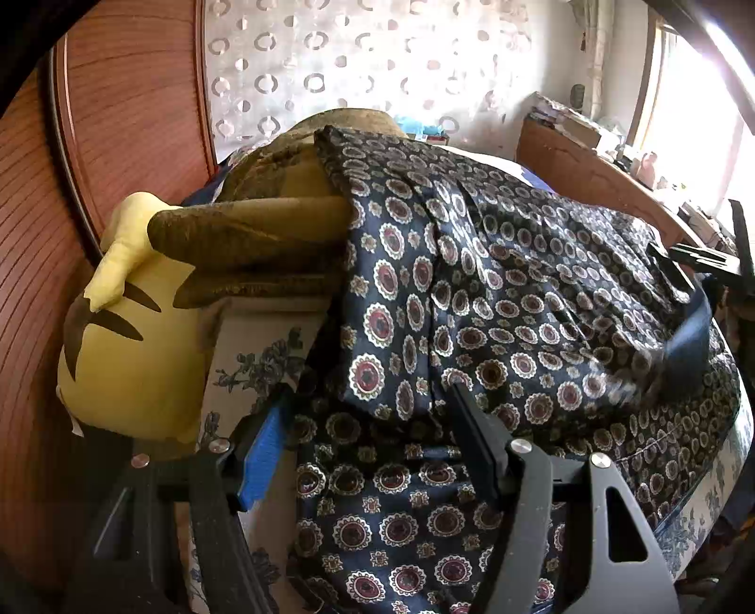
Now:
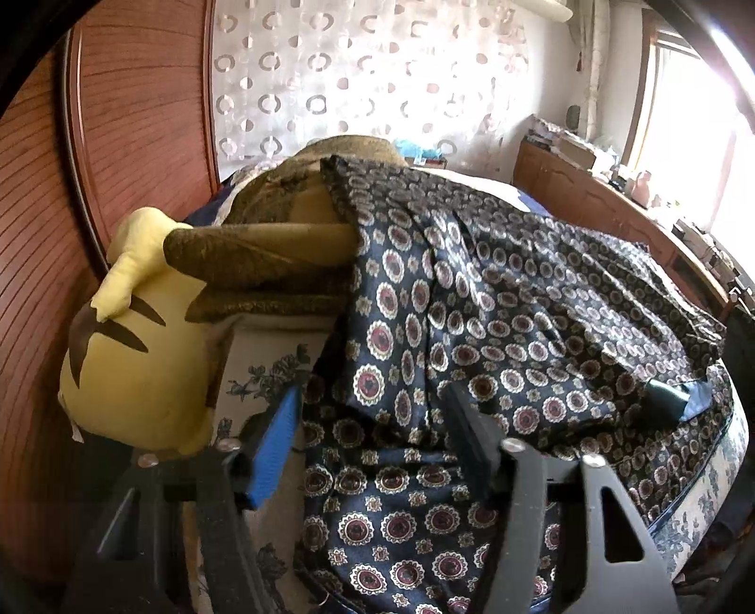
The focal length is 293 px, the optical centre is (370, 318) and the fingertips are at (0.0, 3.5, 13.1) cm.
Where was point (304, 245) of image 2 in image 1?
[294, 221]
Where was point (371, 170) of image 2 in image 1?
[368, 140]
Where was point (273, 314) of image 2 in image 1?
[262, 297]
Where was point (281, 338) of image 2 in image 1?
[272, 322]
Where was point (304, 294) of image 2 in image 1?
[294, 274]
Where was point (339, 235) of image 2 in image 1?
[332, 208]
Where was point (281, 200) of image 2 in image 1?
[273, 176]
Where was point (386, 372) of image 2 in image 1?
[386, 361]
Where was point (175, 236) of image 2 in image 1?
[159, 219]
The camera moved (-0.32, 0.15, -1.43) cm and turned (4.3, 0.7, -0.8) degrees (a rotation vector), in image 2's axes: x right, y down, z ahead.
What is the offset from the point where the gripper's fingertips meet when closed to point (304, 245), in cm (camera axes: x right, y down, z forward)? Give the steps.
Match in image 1: (294, 221)
Lens distortion: too large to triangulate
Estimated depth ≈ 15.0 cm
Right of the camera ≈ -3.5 cm
Down from the camera ≈ -3.9 cm
From the fingertips = (right, down, depth) - fingertips = (-3.5, -3.9, 15.0) - (0.0, 3.5, 13.1) = (-3.5, -7.4, 1.9) cm
Would the fingertips close on that exact spot? no
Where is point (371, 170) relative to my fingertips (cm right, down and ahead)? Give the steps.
Match in image 1: (368, 140)
Lens distortion: too large to triangulate
Estimated depth ≈ 20.6 cm
Right of the camera ≈ 0.1 cm
Down from the camera ≈ -11.4 cm
From the fingertips = (right, down, depth) - fingertips = (0.1, -11.4, 20.6) - (0.0, 3.5, 13.1) = (0.1, -14.9, 7.5) cm
Would the fingertips close on that exact spot? no
